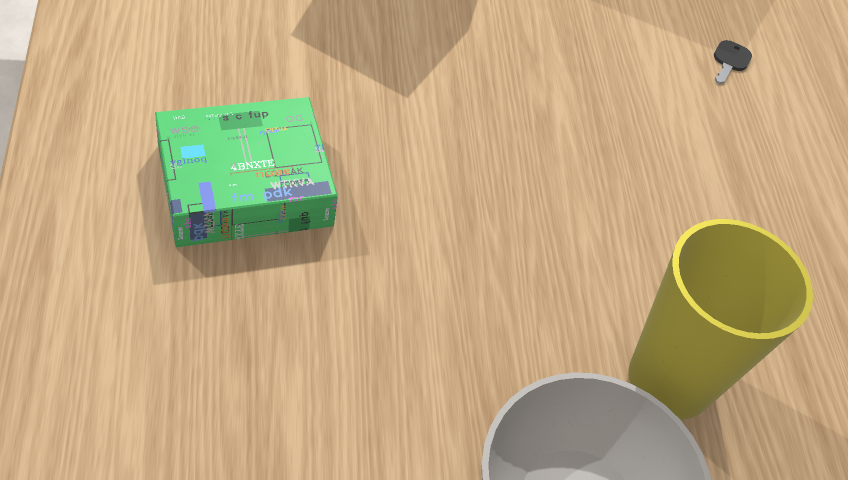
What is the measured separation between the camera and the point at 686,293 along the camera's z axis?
0.465 m

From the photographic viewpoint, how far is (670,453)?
501 millimetres

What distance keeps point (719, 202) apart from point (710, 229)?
0.150 metres

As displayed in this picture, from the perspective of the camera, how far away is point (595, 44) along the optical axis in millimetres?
705

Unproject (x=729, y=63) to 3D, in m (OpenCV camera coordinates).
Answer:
(0.209, -0.121, 0.709)

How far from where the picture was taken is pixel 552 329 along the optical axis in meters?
0.563

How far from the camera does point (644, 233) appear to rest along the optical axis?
2.009 ft

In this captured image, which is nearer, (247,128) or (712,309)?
(712,309)

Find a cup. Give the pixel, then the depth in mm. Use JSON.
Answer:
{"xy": [732, 293], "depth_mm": 523}

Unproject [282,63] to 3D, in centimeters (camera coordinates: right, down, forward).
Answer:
(-8.9, -11.1, 65.2)

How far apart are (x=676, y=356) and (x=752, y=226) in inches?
2.83

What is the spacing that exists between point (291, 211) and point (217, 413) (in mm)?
118

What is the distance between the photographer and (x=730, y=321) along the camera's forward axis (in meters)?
0.532

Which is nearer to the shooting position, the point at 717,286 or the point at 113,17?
the point at 717,286

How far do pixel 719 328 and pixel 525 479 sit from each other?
0.398ft

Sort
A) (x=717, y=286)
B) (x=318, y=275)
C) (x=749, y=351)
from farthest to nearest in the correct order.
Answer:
(x=318, y=275) → (x=717, y=286) → (x=749, y=351)

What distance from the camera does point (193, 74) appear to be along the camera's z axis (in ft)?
2.084

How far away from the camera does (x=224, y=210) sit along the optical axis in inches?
21.38
